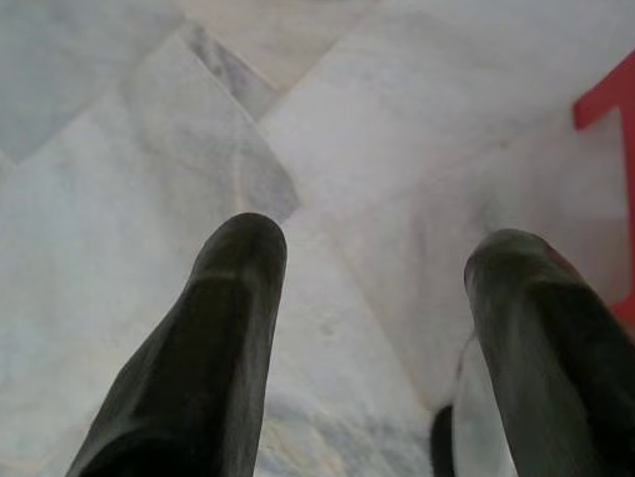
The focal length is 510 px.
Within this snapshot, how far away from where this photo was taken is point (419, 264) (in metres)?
0.592

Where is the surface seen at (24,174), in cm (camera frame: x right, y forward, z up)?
(-39.8, 70.2, 8.7)

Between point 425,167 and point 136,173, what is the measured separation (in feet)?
1.226

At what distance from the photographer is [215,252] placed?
0.089 meters

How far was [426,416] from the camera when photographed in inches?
21.61

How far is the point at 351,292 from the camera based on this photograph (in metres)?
0.594

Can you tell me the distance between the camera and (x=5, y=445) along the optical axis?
1.984ft

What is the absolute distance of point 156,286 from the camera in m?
0.630

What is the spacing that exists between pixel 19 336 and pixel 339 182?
0.436 metres

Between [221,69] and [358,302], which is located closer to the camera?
[358,302]

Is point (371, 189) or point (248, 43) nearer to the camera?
point (371, 189)

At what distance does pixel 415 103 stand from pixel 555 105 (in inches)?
6.92

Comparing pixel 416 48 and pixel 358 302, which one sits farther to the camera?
pixel 416 48

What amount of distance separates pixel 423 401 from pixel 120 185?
0.463 metres

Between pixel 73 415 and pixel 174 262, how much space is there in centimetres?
20.8

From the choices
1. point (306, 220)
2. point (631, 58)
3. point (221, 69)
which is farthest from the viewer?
point (221, 69)

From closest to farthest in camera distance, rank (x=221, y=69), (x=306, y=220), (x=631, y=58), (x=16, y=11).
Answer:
(x=631, y=58), (x=306, y=220), (x=221, y=69), (x=16, y=11)

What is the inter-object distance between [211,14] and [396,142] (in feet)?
1.097

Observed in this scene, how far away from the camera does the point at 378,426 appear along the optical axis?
553 millimetres

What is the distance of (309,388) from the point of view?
0.572 m

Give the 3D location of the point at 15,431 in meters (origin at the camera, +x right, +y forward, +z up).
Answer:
(-0.351, 0.607, -0.224)

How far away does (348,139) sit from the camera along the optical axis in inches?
25.39

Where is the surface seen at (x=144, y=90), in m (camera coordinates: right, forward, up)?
(-0.240, 0.711, 0.205)
